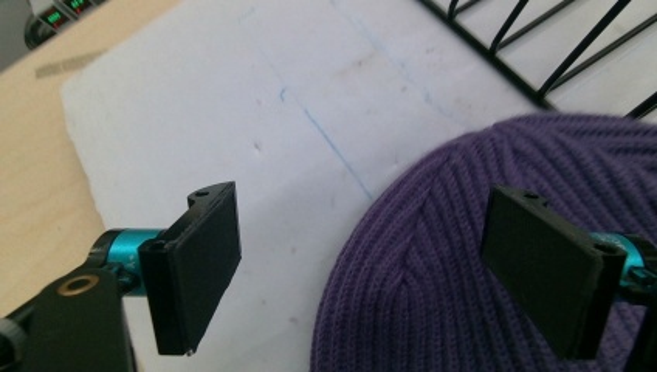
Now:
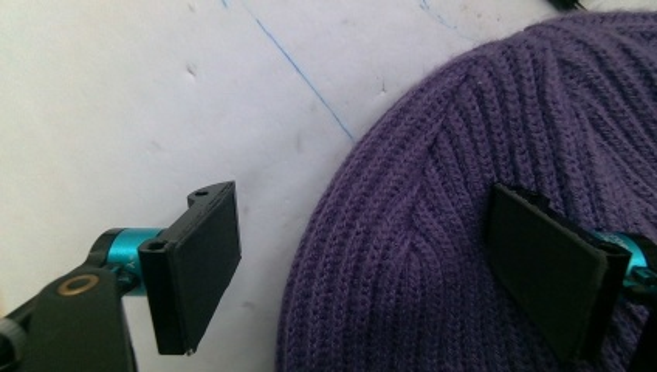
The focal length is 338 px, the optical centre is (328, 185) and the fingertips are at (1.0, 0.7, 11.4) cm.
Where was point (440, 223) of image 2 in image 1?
[424, 263]
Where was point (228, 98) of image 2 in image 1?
[283, 167]
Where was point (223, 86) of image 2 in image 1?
[280, 158]
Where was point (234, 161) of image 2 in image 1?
[287, 214]
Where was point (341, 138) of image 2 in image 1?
[363, 199]
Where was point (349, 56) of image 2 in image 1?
[371, 137]
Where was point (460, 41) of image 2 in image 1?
[455, 126]
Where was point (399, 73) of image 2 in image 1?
[407, 150]
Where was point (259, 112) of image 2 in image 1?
[305, 178]
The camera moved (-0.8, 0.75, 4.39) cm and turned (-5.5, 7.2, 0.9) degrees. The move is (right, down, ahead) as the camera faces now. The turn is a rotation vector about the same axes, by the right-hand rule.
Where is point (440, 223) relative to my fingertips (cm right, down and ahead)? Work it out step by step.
Match in image 1: (424, 263)
Lens distortion: small
Corrected for the turn = (424, 263) rotated by (5.5, -7.2, -0.9) degrees = (379, 227)
Shift in x = 379 − 440 = -61 px
Pixels from centre = 379 − 328 = 51 px
Depth = (focal length × move right − pixels from centre × move ahead) ÷ shift = (338 × (-0.8) − 51 × 4.39) ÷ (-61) = (-270.4 − 223.89) ÷ (-61) = -494.29 ÷ (-61) = 8.1 cm
Right of the camera = (x − centre x) × depth ÷ focal length = (440 − 328) × 8.1 ÷ 338 = 2.7 cm
Down from the camera = (y − centre y) × depth ÷ focal length = (223 − 185) × 8.1 ÷ 338 = 0.9 cm
Offset = (right, down, depth) − fingertips = (2.7, 0.9, 8.1) − (1.0, 0.7, 11.4) = (1.7, 0.2, -3.3) cm
Between the fingers? maybe
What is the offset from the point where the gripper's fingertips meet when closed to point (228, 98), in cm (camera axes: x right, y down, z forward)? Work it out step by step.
Match in image 1: (283, 167)
Lens distortion: small
Corrected for the turn = (283, 167) rotated by (5.5, -7.2, -0.9) degrees = (238, 134)
Shift in y = 134 − 98 = 36 px
Pixels from centre = 134 − 185 = -51 px
Depth = (focal length × move down − pixels from centre × move ahead) ÷ shift = (338 × 0.75 − (-51) × 4.39) ÷ 36 = (253.5 − (-223.89)) ÷ 36 = 477.39 ÷ 36 = 13.3 cm
Right of the camera = (x − centre x) × depth ÷ focal length = (228 − 328) × 13.3 ÷ 338 = -3.9 cm
Down from the camera = (y − centre y) × depth ÷ focal length = (98 − 185) × 13.3 ÷ 338 = -3.4 cm
Offset = (right, down, depth) − fingertips = (-3.9, -3.4, 13.3) − (1.0, 0.7, 11.4) = (-4.9, -4.1, 1.9) cm
Between the fingers? no
